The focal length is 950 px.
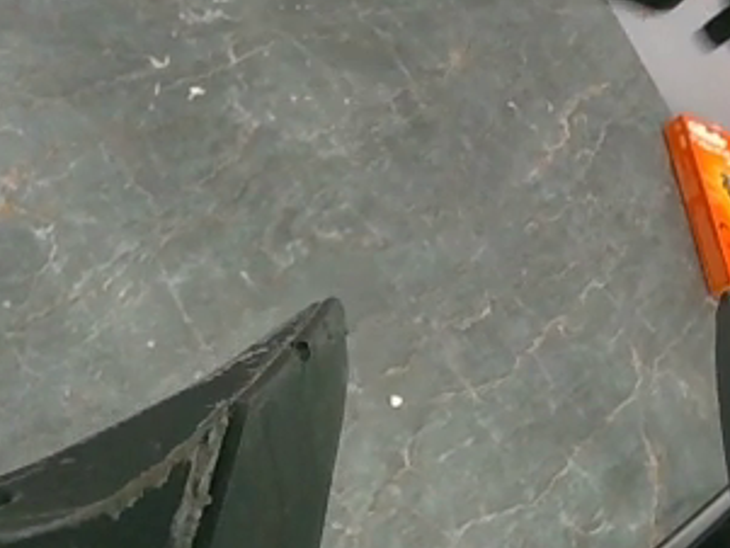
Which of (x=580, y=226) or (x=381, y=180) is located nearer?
(x=381, y=180)

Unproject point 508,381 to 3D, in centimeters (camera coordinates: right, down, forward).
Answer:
(8.9, 6.6, 58.6)

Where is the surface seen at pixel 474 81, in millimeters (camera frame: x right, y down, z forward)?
(82, -145, 703)

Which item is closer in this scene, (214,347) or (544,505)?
(214,347)

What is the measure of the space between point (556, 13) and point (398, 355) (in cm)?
42.0

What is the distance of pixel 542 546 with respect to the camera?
543mm

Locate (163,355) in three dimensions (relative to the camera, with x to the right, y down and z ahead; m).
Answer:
(-0.090, 0.036, 0.468)

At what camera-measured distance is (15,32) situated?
498 millimetres

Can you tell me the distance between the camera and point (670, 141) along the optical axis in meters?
0.834

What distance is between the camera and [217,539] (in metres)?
0.094

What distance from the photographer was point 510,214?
659 mm

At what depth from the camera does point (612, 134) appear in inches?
31.00

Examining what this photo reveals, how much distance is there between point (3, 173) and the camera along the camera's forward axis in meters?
0.463

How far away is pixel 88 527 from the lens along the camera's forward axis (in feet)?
0.236

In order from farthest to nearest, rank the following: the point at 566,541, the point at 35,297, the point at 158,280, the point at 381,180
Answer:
1. the point at 381,180
2. the point at 566,541
3. the point at 158,280
4. the point at 35,297

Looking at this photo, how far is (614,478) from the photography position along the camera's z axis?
1.976 ft

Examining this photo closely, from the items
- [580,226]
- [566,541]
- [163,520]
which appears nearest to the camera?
[163,520]

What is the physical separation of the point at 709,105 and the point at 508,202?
0.344 meters

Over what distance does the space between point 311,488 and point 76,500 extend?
5.3cm

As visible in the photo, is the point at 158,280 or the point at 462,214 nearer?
the point at 158,280

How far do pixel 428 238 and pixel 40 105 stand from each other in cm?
23.3

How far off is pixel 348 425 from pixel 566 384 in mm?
177

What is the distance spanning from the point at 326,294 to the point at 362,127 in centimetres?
13.0
